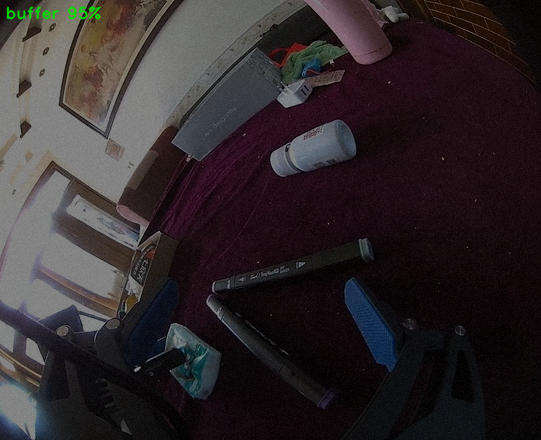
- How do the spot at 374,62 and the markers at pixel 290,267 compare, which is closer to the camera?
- the markers at pixel 290,267
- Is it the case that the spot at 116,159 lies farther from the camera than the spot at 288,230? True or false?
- true
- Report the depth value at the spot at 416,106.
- approximately 12.1 centimetres
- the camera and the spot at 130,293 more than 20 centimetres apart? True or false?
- true
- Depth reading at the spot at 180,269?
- approximately 29.3 centimetres
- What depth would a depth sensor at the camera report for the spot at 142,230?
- approximately 249.1 centimetres
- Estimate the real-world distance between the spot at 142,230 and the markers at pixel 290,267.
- approximately 285.9 centimetres
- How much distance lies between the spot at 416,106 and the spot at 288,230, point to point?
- approximately 16.3 centimetres
